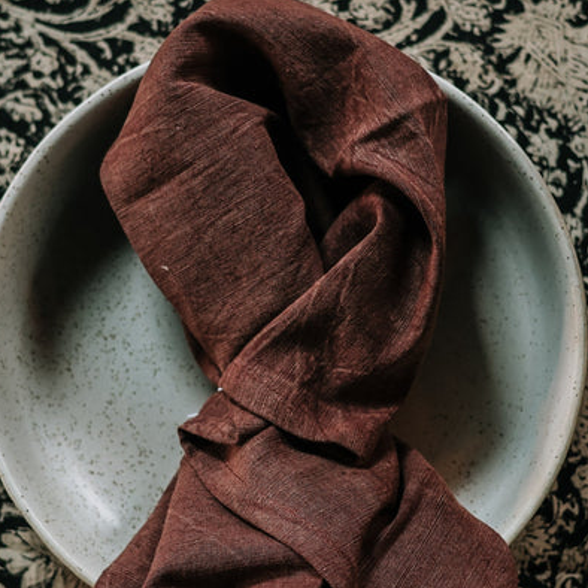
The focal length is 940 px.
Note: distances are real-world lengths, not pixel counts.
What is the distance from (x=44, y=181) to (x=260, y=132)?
0.38ft

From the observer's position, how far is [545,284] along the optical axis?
452mm

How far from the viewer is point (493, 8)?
0.54 metres

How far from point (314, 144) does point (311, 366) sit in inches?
4.0

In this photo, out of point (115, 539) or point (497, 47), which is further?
point (497, 47)

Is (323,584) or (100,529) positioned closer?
(323,584)

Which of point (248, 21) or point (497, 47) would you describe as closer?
point (248, 21)

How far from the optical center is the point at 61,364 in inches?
18.4

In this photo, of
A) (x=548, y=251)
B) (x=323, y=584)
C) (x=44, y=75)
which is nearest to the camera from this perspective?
(x=323, y=584)

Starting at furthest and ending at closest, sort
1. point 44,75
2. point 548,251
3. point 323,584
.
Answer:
point 44,75
point 548,251
point 323,584

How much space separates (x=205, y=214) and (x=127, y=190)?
0.04 m

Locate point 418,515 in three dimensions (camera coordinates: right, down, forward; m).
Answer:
(0.05, 0.09, 0.40)

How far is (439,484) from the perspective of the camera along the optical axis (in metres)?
0.41

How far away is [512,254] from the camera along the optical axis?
47 cm

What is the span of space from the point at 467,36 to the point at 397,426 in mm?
224

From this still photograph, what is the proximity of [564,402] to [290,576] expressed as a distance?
6.0 inches

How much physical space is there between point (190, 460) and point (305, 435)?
2.3 inches

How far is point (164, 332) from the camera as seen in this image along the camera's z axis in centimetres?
48

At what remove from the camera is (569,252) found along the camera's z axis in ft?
1.44

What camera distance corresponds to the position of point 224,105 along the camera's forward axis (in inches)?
15.7

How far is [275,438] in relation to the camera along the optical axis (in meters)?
0.39

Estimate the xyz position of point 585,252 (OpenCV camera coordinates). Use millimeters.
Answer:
(157, -22, 517)

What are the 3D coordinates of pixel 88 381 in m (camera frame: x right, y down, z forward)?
(-0.10, 0.04, 0.47)
